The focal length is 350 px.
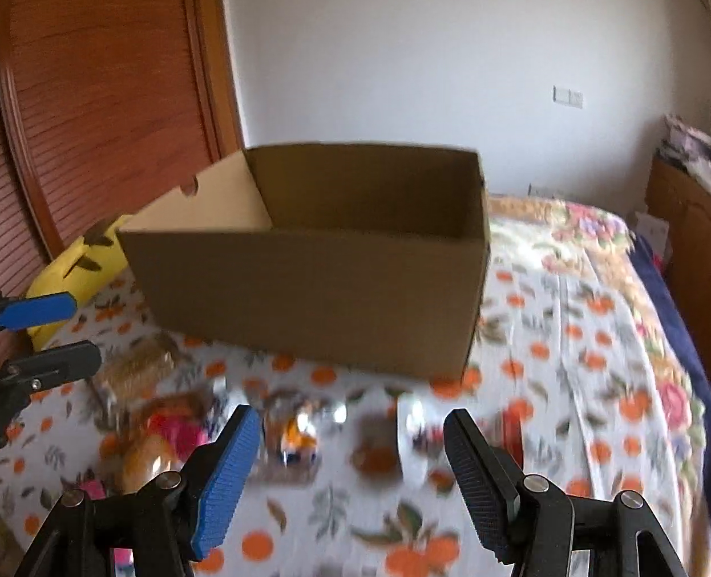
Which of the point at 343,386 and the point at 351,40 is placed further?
the point at 351,40

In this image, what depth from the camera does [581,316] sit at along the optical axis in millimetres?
311

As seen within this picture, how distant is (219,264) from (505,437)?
234 mm

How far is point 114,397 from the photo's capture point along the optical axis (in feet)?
0.779

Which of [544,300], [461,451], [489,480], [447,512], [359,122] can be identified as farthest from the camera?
[359,122]

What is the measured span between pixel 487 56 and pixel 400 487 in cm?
197.1

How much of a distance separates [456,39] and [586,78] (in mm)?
728

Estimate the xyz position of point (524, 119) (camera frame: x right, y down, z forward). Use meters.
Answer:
(0.908, -0.939, 1.597)

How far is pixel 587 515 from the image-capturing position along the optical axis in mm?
56

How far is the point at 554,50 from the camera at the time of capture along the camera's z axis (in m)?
1.302

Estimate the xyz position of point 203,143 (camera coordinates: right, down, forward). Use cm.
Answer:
(-52.7, -51.8, 108.0)

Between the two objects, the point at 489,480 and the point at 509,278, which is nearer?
the point at 489,480

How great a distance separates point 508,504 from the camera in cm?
6.2

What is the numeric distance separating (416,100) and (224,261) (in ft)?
6.099

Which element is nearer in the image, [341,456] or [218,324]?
[341,456]

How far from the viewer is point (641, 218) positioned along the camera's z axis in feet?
4.576

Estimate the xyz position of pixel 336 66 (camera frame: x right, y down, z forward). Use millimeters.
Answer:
(-101, -1273, 1721)

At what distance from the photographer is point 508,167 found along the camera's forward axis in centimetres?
179.0

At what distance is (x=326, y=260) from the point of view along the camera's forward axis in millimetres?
216

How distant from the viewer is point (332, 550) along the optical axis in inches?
6.39

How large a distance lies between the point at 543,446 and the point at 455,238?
27.9 cm

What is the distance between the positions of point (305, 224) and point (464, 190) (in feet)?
0.714

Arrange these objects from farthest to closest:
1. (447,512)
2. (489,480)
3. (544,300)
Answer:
(544,300)
(447,512)
(489,480)
